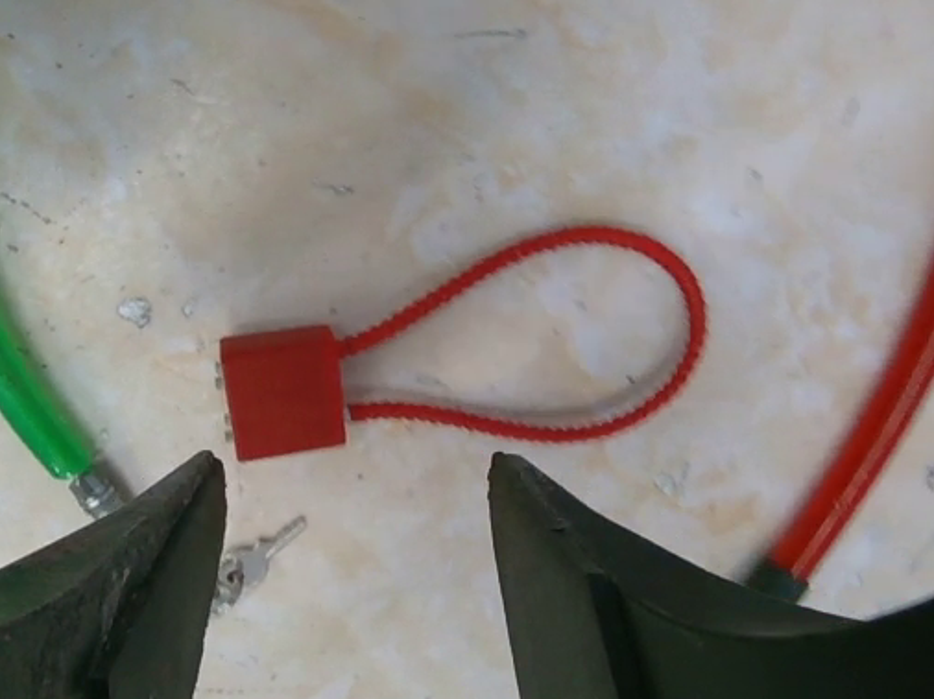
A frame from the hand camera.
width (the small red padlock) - 3 centimetres
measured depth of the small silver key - 23 centimetres
